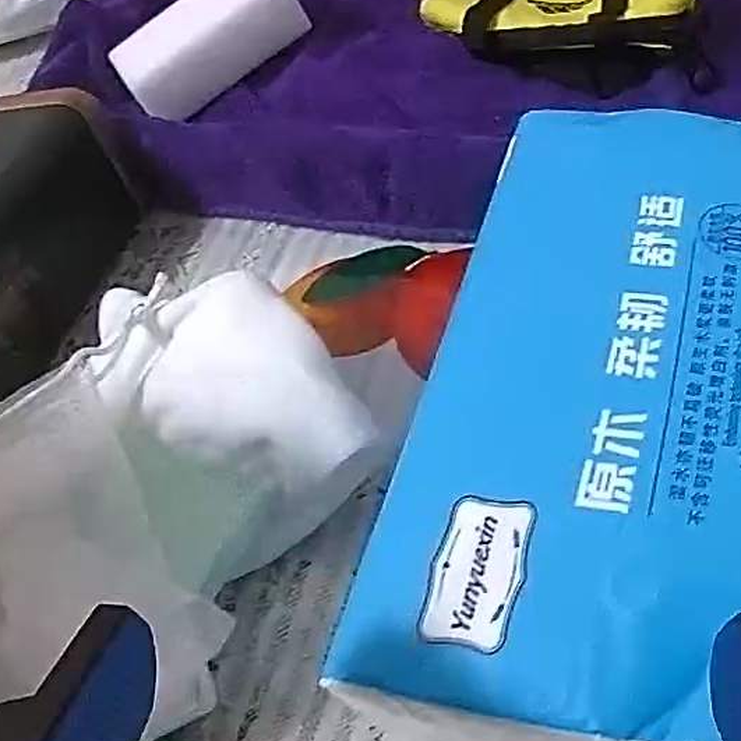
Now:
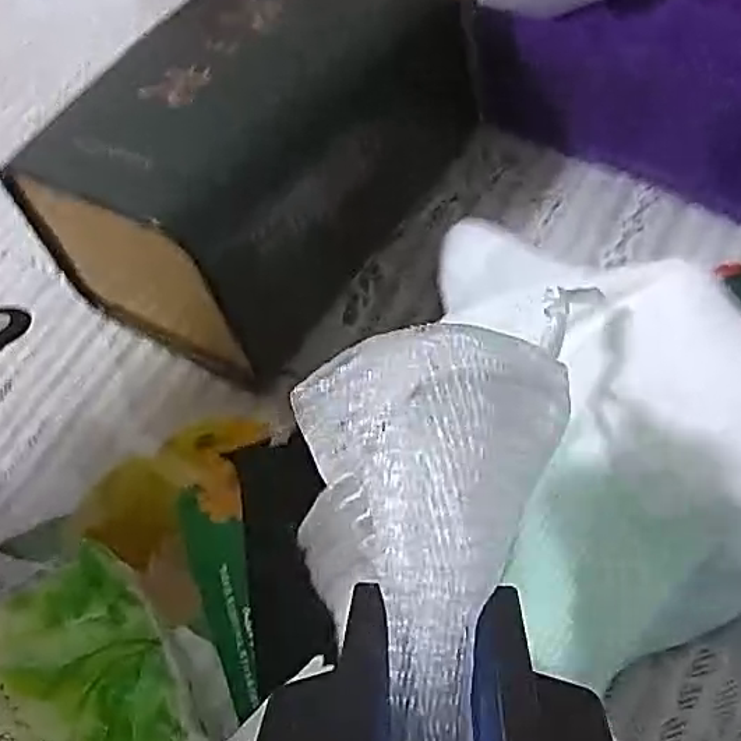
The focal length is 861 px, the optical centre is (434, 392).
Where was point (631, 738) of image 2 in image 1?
[249, 638]
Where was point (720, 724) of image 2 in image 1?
[320, 612]
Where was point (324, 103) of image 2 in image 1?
out of view
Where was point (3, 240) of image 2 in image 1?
out of view
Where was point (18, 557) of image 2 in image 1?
out of view
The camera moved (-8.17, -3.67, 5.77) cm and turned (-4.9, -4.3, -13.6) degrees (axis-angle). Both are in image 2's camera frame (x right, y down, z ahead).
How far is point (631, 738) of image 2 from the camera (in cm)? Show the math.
In image 1: (249, 638)
Lens distortion: too large to triangulate
Depth ~ 16.0 cm
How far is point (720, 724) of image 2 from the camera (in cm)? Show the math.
In image 1: (320, 612)
Lens distortion: too large to triangulate
Depth ~ 15.9 cm
